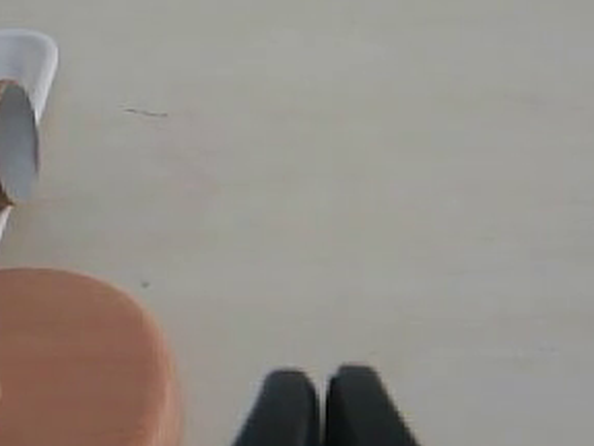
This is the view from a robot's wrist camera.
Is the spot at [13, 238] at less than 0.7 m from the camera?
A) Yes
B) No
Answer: A) Yes
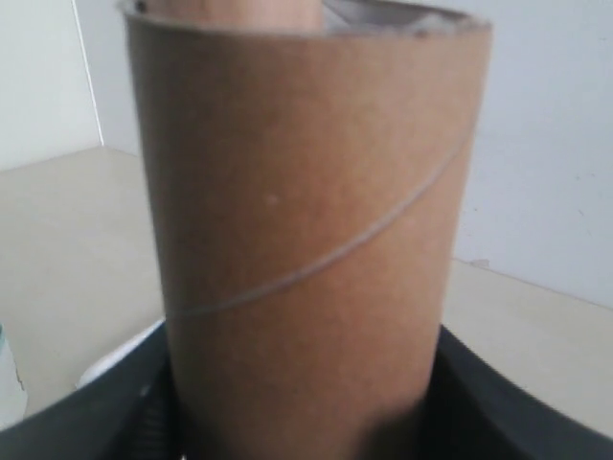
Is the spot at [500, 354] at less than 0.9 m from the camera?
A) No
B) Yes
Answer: B) Yes
